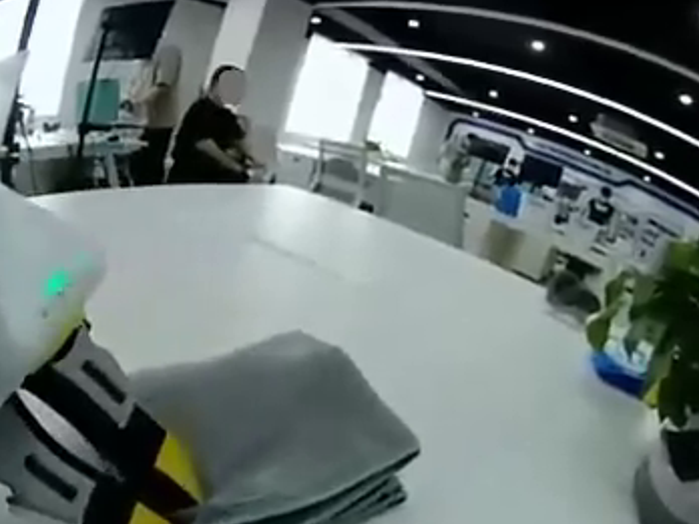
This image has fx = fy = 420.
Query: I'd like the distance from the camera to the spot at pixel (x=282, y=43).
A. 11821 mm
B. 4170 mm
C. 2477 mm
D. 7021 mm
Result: B.
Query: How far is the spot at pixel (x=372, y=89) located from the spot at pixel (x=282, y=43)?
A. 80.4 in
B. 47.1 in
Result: A.
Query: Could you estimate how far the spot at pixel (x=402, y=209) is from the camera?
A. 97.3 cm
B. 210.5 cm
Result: B.
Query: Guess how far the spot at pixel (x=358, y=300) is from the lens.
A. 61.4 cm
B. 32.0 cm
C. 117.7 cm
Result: A.
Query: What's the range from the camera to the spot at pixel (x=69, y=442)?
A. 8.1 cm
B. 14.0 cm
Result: B.
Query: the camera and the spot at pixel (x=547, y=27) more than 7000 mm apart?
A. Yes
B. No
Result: B.
